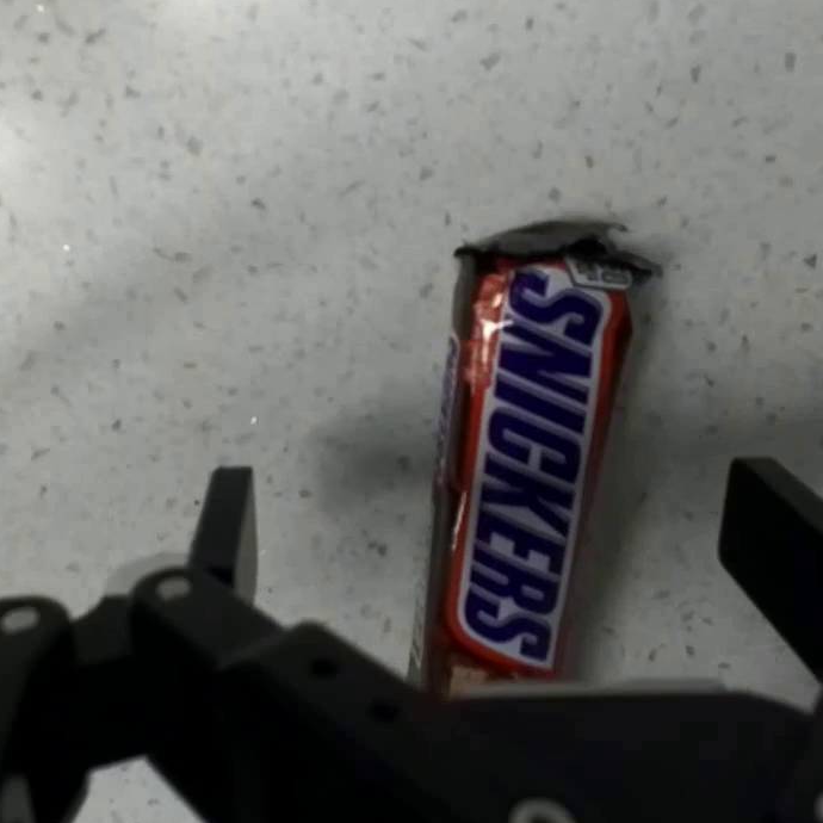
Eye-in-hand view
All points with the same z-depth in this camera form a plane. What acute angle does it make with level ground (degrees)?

16 degrees

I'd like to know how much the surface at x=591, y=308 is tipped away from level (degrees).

12 degrees

